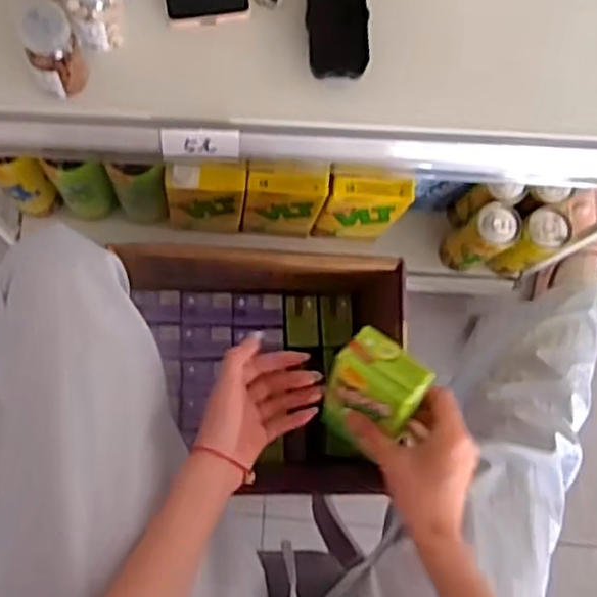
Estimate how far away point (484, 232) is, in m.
0.888
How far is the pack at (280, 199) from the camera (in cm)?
88.9
